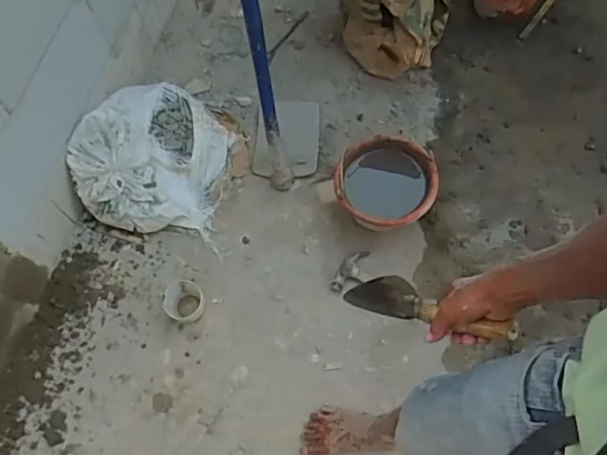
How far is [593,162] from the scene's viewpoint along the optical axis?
147.7cm

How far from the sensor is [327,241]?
4.660 feet

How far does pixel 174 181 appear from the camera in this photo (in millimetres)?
1431

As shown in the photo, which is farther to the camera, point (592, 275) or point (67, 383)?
point (67, 383)

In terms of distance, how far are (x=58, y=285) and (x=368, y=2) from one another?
43.89 inches

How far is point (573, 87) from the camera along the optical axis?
5.235 feet

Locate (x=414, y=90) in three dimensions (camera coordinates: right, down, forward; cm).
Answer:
(32.8, -40.4, 157.3)

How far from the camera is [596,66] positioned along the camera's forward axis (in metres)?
1.647

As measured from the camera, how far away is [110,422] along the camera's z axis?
127.9cm

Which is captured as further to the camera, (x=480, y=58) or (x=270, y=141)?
(x=480, y=58)

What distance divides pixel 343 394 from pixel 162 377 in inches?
17.49

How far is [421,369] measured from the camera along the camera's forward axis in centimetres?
127.8

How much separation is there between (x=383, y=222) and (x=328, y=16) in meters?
0.799

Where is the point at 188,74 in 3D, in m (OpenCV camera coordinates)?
(-0.376, -0.499, 1.737)

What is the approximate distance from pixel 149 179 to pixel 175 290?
1.000ft

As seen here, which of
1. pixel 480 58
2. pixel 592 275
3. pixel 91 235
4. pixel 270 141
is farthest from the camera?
pixel 480 58

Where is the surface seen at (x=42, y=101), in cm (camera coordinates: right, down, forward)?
(-72.2, -34.8, 147.6)

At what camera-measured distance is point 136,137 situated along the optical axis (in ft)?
4.661

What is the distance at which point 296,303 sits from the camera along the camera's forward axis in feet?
4.446

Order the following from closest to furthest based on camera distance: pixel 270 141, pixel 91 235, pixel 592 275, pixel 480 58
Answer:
pixel 592 275, pixel 270 141, pixel 91 235, pixel 480 58

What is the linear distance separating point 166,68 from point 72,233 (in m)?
0.610

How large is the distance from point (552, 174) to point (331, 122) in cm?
63.7

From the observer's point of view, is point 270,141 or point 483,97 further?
point 483,97
